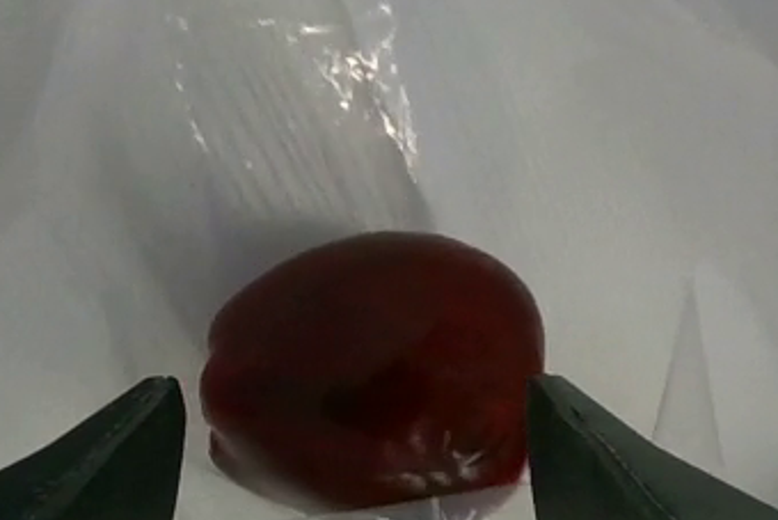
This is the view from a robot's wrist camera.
Prompt: Compute the distance along the gripper's forward axis from the finger tips to the dark red apple. Tell me briefly.
Response: About 0.036 m, forward only.

Prompt: I need to line up with the dark red apple. How far sideways? Tell me briefly.
Response: From here, 0.004 m right.

